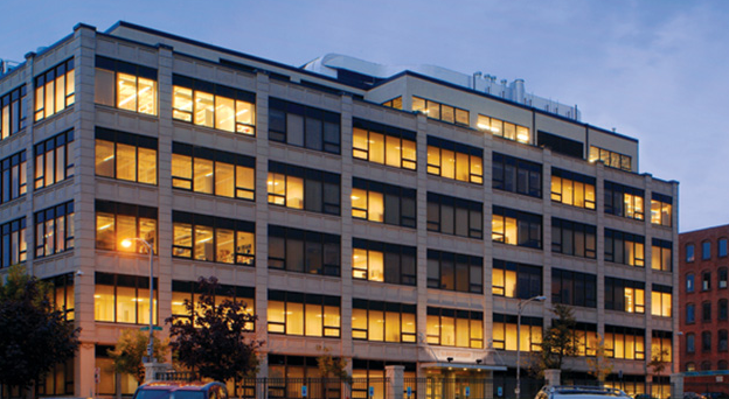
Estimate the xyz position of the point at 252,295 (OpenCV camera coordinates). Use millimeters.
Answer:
(-6720, 5806, 51411)

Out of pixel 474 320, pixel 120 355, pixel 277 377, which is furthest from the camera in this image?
pixel 474 320

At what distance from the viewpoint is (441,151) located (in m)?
62.0

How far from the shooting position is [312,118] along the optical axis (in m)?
55.5

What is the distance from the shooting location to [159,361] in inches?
1672

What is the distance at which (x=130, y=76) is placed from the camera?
48274 mm

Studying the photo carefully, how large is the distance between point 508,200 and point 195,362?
32.3 m

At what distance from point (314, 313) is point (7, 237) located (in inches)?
765

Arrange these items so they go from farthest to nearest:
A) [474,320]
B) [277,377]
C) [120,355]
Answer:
[474,320] > [277,377] > [120,355]

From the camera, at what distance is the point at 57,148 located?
47.9 meters

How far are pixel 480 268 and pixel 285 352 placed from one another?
17685mm

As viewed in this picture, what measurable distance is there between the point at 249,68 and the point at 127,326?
18865 millimetres

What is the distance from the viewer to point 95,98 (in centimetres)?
4693

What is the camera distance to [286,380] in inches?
1972

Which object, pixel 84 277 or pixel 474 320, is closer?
pixel 84 277

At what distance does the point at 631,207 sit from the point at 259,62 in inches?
1377

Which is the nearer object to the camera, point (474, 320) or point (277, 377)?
point (277, 377)

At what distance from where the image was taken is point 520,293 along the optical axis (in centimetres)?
6483

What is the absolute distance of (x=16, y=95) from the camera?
171ft

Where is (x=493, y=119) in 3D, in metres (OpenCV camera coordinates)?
(10.29, -6.37, 68.76)

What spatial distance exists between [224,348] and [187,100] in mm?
16819

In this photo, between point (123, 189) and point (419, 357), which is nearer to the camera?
point (123, 189)

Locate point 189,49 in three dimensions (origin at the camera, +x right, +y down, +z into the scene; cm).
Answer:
(-1149, -987, 5662)
